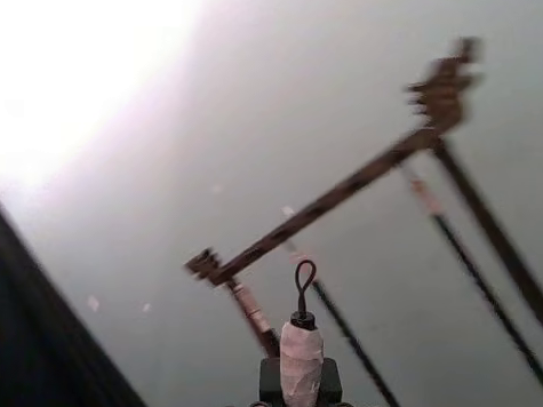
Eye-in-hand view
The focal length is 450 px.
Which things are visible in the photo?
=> A brown rack with a carved bar, dark slender rods, a pale wrapped item topped by a black loop, and a dark shape at the lower left are visible.
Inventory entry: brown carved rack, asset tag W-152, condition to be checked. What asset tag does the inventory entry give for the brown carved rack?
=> W-152
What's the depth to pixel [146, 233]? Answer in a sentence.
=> The picture puts pixel [146, 233] at a depth of 0.773 meters.
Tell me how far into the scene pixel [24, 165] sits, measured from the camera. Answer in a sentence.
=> In this image, the depth of pixel [24, 165] is roughly 0.947 meters.
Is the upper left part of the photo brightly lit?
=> Yes, it is
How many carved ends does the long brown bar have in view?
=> Two carved ends
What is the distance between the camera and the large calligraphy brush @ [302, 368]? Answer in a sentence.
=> The scene depth at the large calligraphy brush @ [302, 368] is 0.136 meters.
